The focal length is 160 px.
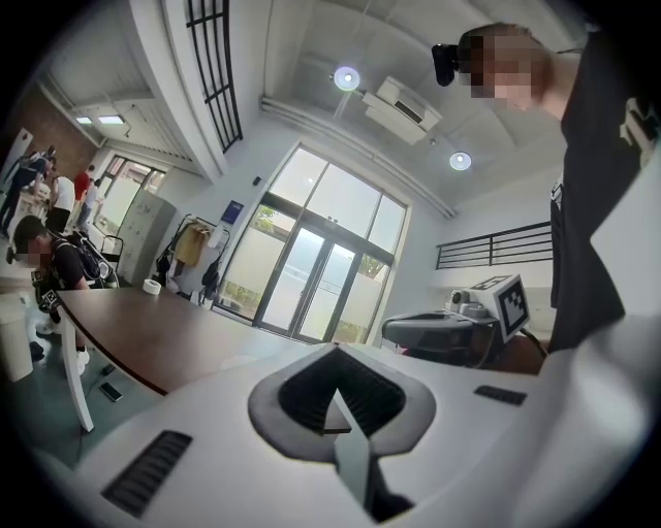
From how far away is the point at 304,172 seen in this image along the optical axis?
11.414 ft

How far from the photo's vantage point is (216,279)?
2205 mm

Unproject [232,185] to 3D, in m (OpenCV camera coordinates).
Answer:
(-2.055, -1.659, 2.671)

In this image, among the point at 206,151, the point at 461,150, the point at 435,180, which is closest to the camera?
the point at 206,151

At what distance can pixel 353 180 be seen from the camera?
3.868 metres

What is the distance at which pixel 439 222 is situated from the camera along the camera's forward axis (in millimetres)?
4297

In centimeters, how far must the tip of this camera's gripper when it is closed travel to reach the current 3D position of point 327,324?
346.3

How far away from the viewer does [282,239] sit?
10.588 ft

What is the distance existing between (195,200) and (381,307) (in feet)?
15.422

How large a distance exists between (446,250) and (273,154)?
5114 mm

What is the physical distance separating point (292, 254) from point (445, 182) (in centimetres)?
507.3

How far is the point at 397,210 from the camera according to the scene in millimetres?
4203

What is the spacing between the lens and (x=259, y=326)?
2880 mm

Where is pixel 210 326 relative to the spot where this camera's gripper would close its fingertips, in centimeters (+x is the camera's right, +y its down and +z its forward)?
(-70.7, 29.4, 60.9)

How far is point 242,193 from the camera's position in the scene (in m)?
2.721

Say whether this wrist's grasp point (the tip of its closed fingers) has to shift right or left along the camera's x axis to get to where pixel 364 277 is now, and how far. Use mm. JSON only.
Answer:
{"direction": "right", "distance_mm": 740}

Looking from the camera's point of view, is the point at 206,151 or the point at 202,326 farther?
the point at 206,151

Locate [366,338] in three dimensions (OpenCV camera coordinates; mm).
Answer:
(803, 1787, 3544)

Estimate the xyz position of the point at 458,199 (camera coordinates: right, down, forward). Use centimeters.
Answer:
(383.5, -203.6, 382.1)

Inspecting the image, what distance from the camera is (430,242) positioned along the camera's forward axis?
4065mm

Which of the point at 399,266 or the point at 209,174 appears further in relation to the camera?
the point at 399,266

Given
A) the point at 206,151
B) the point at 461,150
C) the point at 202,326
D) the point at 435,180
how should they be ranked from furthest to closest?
1. the point at 435,180
2. the point at 461,150
3. the point at 206,151
4. the point at 202,326

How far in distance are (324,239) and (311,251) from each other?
0.409 metres

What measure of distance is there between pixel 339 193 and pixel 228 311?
3.716m

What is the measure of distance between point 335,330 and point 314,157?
171.97 inches

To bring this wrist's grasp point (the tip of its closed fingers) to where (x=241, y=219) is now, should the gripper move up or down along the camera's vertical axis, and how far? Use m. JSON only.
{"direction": "up", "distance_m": 0.951}

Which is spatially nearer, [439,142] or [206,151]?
[206,151]
